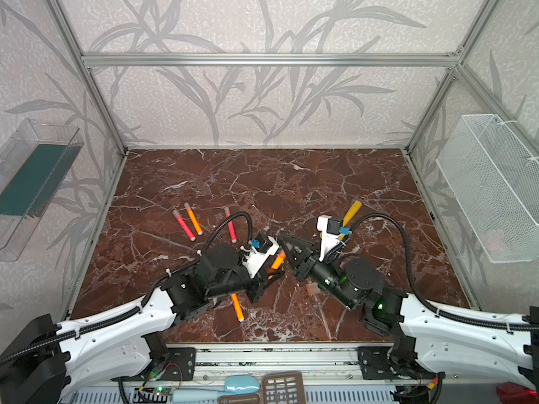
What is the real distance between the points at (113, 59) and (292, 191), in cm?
73.6
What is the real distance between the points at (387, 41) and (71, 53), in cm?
97.3
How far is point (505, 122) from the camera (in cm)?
77.9
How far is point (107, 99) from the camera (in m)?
1.088
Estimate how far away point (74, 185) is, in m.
0.969
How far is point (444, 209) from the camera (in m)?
1.085
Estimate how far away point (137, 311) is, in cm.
51.2
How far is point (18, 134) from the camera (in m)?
0.729
